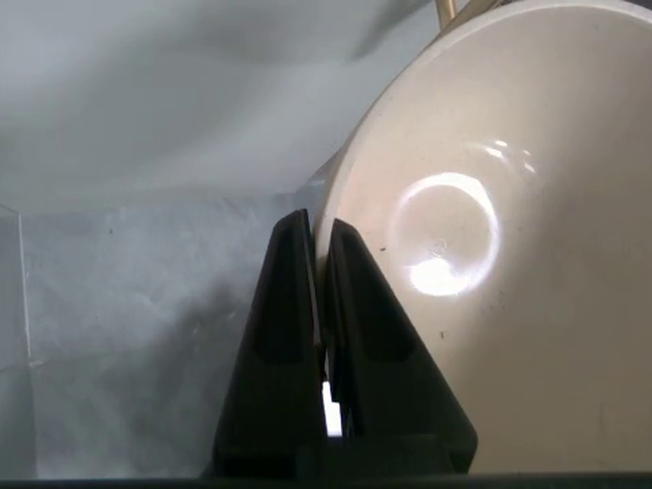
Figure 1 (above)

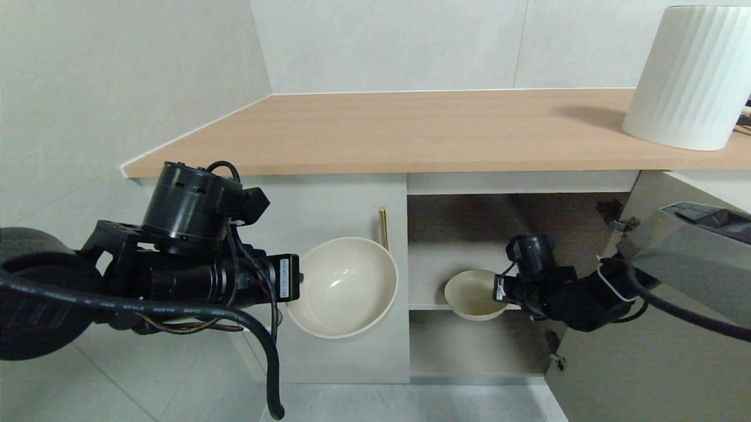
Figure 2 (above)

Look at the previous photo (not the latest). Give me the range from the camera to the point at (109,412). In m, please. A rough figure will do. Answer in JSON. {"result_m": 0.69}
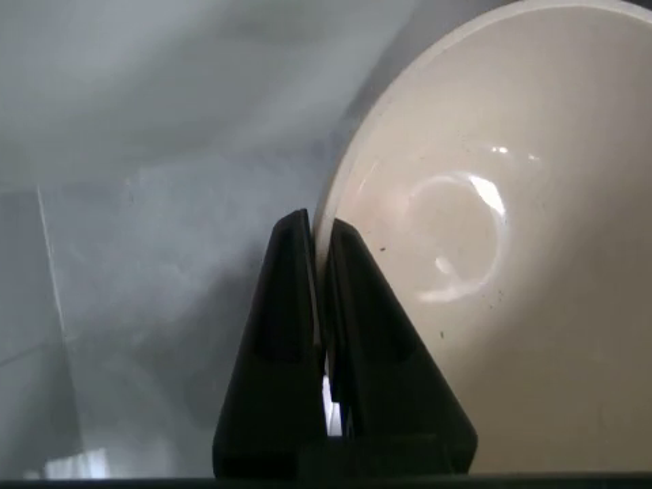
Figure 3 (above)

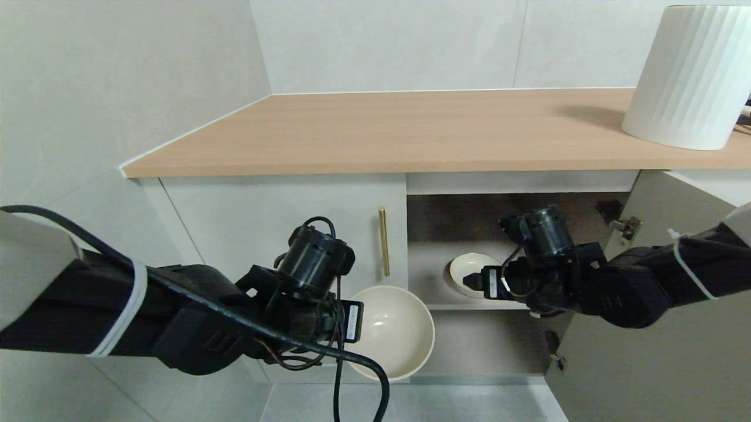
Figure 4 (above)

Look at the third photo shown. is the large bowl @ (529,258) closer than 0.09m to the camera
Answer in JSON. {"result": false}
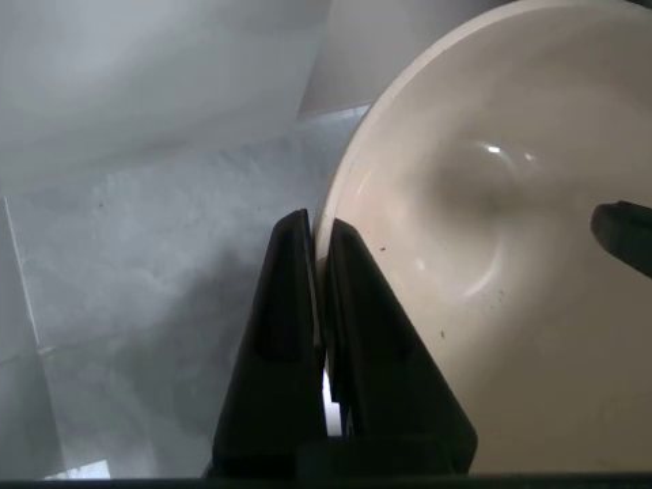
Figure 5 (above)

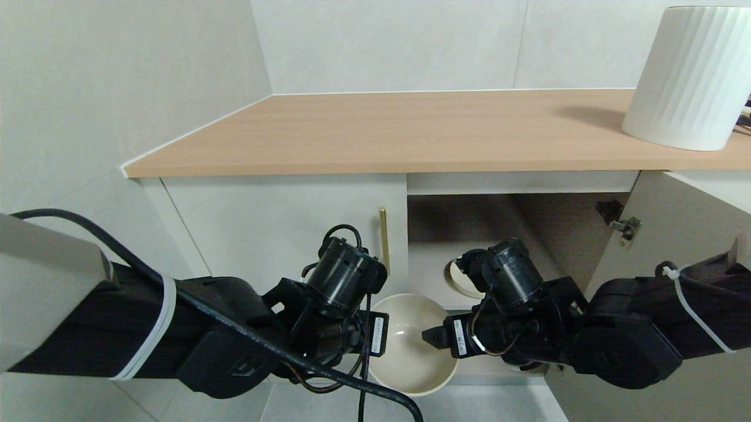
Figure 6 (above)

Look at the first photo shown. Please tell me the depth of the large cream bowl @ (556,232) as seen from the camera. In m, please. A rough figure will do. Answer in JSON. {"result_m": 0.20}
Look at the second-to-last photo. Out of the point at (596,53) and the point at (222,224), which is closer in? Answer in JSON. {"result": "point at (596,53)"}
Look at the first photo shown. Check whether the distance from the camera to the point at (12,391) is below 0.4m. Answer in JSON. {"result": false}
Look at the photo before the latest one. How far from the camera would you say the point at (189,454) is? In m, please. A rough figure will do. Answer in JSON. {"result_m": 0.69}
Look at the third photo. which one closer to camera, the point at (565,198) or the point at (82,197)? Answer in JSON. {"result": "point at (565,198)"}
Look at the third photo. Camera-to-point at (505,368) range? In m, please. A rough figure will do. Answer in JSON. {"result_m": 0.18}
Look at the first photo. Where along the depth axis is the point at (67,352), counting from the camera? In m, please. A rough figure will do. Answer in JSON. {"result_m": 0.68}
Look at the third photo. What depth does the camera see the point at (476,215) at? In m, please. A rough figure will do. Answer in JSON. {"result_m": 0.19}
